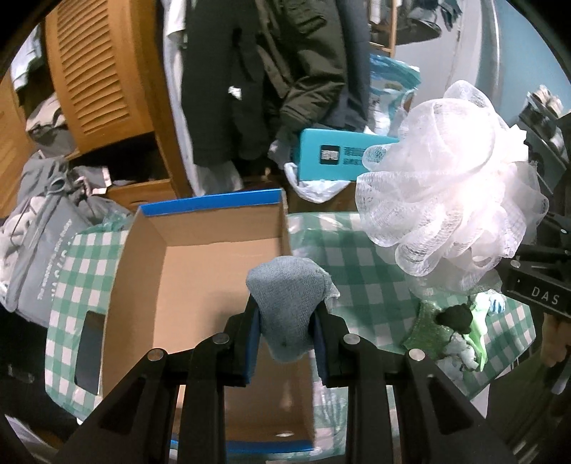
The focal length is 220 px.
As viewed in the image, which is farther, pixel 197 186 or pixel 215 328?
pixel 197 186

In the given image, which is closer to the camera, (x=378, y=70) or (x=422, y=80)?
(x=378, y=70)

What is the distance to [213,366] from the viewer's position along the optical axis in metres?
0.061

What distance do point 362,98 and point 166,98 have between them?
1.966ft

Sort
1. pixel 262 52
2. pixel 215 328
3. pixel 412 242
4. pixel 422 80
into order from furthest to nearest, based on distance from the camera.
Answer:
pixel 422 80
pixel 262 52
pixel 215 328
pixel 412 242

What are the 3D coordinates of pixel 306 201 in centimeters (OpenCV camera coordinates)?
(6.5, -11.8, 65.7)

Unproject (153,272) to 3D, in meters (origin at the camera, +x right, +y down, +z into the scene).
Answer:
(-0.214, 0.052, 0.308)

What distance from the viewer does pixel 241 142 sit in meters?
0.539

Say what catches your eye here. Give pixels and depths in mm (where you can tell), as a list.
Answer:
- grey bag (39, 250)
- grey-blue knitted cloth (287, 296): 105 mm
- teal box (335, 157): 513 mm
- green-checked tablecloth (356, 264): 354 mm

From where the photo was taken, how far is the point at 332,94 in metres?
0.416

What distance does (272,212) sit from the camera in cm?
32.0

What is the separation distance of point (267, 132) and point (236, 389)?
581mm

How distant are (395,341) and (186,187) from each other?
32.75 inches

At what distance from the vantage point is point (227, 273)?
0.340 meters

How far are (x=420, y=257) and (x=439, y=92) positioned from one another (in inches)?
77.44

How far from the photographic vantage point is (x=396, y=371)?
0.199 feet

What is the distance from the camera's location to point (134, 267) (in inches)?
10.16

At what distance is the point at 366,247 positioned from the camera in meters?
0.375
